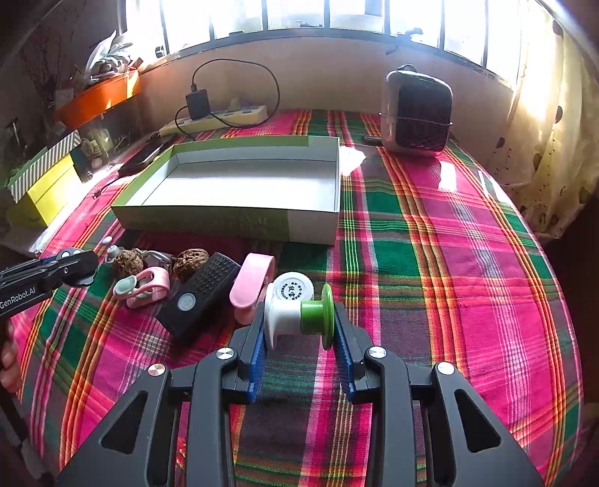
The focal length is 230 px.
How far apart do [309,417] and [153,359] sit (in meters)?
0.11

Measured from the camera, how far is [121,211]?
191mm

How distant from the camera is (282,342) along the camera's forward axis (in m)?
0.14

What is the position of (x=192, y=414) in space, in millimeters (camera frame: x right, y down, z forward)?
(-28, 44, 46)

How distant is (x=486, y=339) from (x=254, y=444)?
0.17 meters

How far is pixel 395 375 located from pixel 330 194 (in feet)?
0.65

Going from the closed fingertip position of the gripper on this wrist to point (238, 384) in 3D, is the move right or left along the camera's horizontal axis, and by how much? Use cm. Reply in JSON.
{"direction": "left", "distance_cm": 2.1}

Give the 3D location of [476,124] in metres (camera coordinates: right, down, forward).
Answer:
(0.483, -0.344, 0.411)

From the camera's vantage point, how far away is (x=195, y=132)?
423mm

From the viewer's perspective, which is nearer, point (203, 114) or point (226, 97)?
point (203, 114)

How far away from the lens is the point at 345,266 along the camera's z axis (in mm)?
172

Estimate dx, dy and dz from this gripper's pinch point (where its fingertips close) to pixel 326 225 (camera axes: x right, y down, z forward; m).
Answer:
(0.020, -0.056, 0.042)

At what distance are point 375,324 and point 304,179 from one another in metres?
0.18

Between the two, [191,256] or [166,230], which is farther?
[166,230]

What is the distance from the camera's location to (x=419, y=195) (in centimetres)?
23.5

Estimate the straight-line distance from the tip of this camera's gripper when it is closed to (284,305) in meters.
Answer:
0.03

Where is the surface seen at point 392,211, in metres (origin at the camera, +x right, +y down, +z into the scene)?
(0.096, -0.041, 0.217)

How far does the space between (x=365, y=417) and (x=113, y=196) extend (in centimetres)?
41.7

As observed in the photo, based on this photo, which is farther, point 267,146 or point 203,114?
point 203,114

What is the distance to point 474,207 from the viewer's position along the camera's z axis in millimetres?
222

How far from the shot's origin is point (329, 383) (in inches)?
4.61

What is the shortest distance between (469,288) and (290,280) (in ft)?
0.49

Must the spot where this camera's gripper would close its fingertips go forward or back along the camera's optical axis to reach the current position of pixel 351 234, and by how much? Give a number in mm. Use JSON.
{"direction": "forward", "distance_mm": 66}

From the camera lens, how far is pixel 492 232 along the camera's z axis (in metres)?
0.19

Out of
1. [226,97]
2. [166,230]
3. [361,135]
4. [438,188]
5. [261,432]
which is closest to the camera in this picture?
[261,432]

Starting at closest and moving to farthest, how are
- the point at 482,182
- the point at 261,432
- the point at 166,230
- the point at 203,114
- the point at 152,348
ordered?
1. the point at 261,432
2. the point at 152,348
3. the point at 166,230
4. the point at 482,182
5. the point at 203,114

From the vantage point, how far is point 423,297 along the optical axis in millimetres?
150
